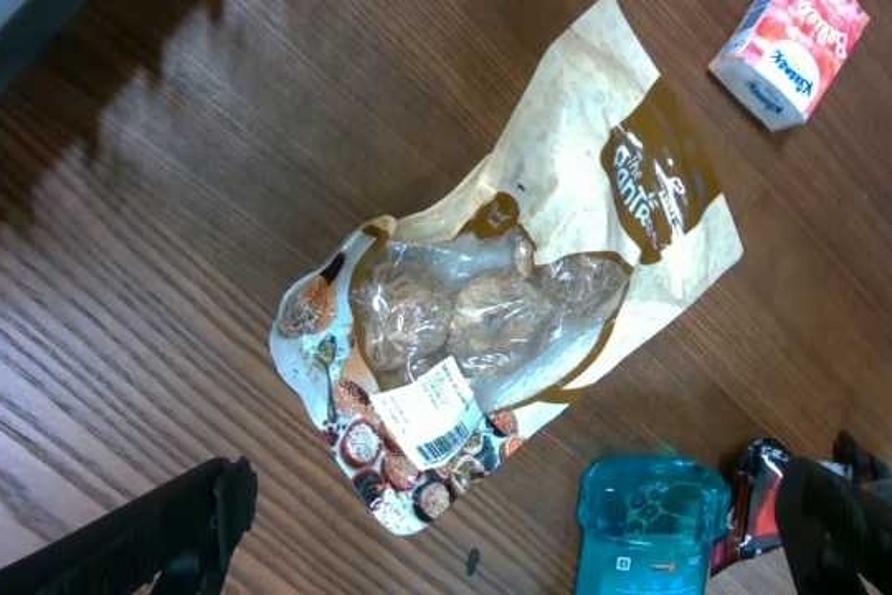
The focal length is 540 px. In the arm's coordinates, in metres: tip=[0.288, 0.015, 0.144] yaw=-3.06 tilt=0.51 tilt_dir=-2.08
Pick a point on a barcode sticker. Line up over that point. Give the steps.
Barcode sticker: pixel (436, 418)
Spot straight below the gripper: (417, 371)
Gap right in the image: about 0.009 m
Gap up in the image: about -0.022 m
Image right, in the arm's axes = (cos(yaw), sin(yaw)) = (cos(-3.06), sin(-3.06)) = (-0.997, -0.082)
Image up, in the arm's axes = (-sin(yaw), cos(yaw)) = (0.082, -0.997)
Move = gap right * image right + gap up * image up = 0.009 * (-0.997, -0.082) + (-0.022) * (0.082, -0.997) = (-0.011, 0.021) m
Goal = tip + move = (0.288, 0.015) + (-0.011, 0.021) = (0.277, 0.036) m
Distance to move = sqrt((-0.011)^2 + 0.021^2) = 0.024 m
Lined up before moving (within 0.02 m)? 0.024 >= 0.02, so no
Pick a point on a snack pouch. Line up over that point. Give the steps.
Snack pouch: pixel (496, 314)
Spot straight below the gripper: (417, 371)
Gap right in the image: about 0.031 m
Gap up in the image: about 0.023 m
Image right, in the arm's axes = (cos(yaw), sin(yaw)) = (cos(-3.06), sin(-3.06)) = (-0.997, -0.082)
Image up, in the arm's axes = (-sin(yaw), cos(yaw)) = (0.082, -0.997)
Move = gap right * image right + gap up * image up = 0.031 * (-0.997, -0.082) + 0.023 * (0.082, -0.997) = (-0.029, -0.025) m
Goal = tip + move = (0.288, 0.015) + (-0.029, -0.025) = (0.259, -0.010) m
Distance to move = sqrt((-0.029)^2 + (-0.025)^2) = 0.038 m
Lined up before moving (within 0.02 m)? 0.038 >= 0.02, so no
